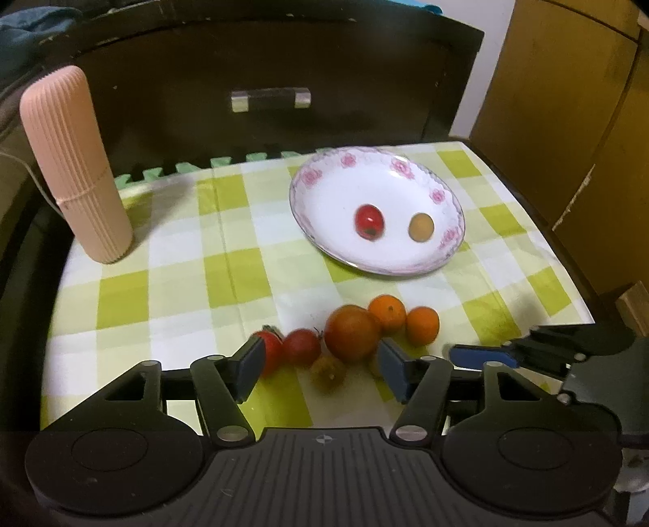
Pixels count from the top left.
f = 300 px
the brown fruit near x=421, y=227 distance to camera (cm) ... 29.1
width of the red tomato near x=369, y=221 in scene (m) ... 0.030
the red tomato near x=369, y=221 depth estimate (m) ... 0.282
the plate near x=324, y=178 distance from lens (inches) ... 13.0
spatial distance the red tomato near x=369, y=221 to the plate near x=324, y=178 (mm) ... 85
